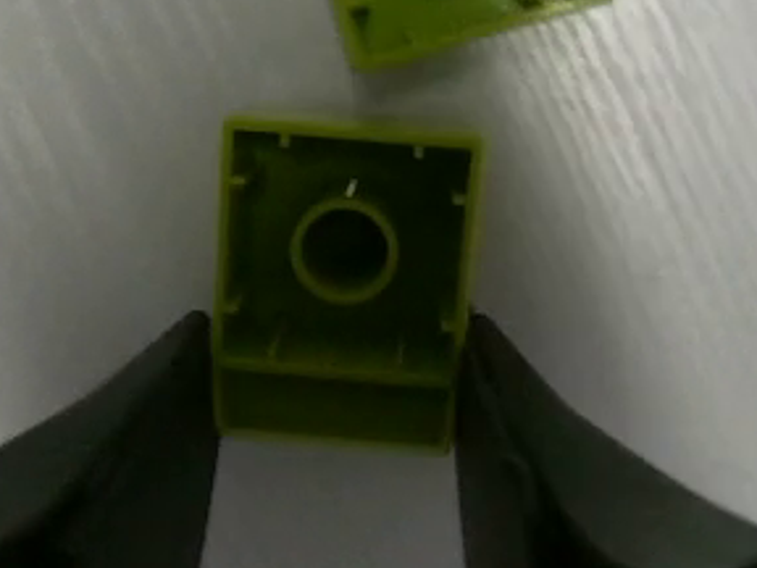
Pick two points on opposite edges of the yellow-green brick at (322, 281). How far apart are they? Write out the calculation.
Physical size: about 3.3 cm
Opposite edges: (219, 274), (468, 292)
Apparent size = sqrt((468 - 219)^2 + (292 - 274)^2) = 250 px
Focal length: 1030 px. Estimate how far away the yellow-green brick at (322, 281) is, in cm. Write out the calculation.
Depth = focal length * physical size / apparent size = 1030 * 3.3 / 250 = 13.6 cm
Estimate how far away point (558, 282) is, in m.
0.150
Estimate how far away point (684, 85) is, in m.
0.144
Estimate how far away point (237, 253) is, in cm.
13.8
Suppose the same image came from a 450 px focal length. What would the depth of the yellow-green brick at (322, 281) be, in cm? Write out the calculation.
Depth = focal length * physical size / apparent size = 450 * 3.3 / 250 = 5.9 cm
